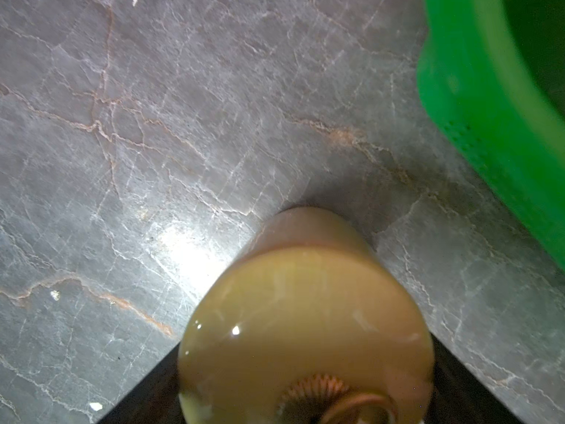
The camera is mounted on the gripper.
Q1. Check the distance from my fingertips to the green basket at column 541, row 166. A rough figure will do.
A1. Roughly 0.09 metres.

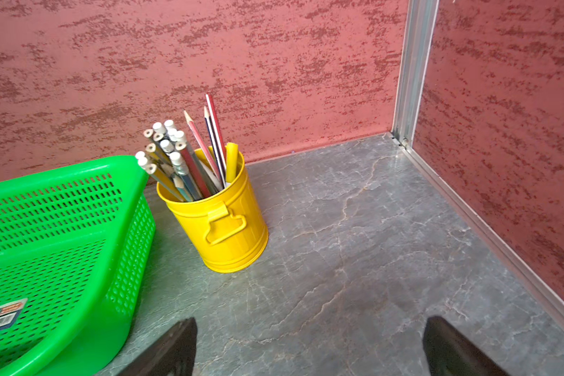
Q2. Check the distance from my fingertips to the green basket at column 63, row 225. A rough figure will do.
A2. Roughly 0.44 metres.

